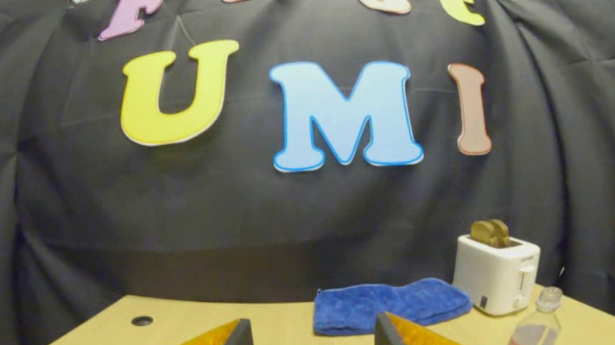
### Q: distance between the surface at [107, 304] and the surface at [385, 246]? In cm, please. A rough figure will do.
88 centimetres

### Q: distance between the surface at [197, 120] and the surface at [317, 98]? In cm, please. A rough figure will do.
30 centimetres

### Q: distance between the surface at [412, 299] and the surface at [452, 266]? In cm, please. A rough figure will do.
21 centimetres

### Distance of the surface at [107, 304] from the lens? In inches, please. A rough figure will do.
24 inches

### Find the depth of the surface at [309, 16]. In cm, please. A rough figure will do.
71 centimetres

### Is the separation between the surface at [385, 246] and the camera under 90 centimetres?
yes

